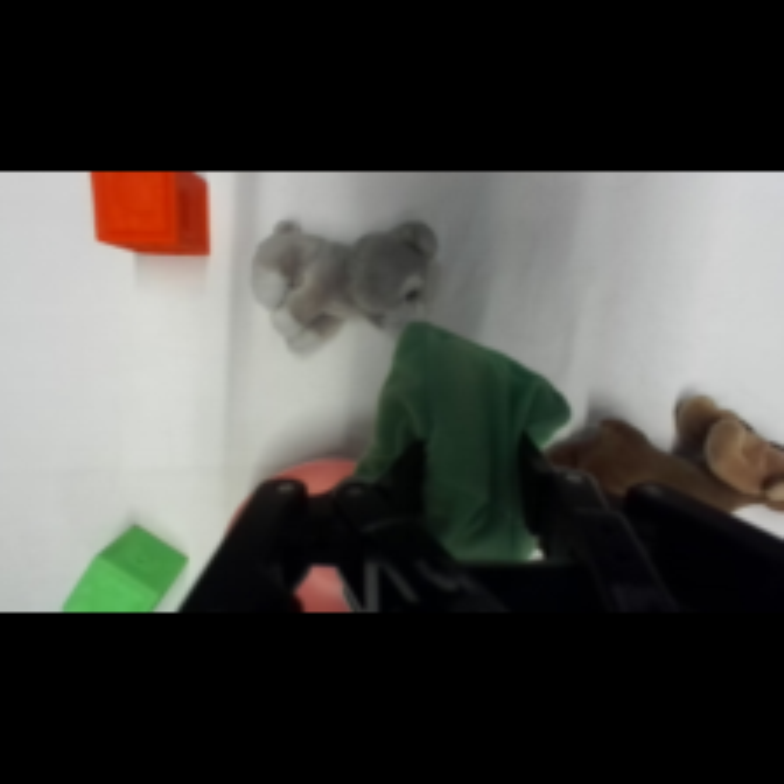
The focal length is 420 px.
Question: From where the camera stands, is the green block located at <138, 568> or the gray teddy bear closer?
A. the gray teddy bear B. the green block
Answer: A. the gray teddy bear

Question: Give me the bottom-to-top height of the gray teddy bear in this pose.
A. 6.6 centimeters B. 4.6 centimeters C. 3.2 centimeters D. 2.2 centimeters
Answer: A. 6.6 centimeters

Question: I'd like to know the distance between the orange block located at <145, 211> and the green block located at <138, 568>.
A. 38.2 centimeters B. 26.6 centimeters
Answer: B. 26.6 centimeters

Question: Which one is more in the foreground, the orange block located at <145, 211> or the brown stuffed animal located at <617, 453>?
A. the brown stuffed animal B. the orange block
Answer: B. the orange block

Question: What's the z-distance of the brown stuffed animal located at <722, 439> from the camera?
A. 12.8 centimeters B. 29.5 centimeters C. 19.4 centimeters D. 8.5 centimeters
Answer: B. 29.5 centimeters

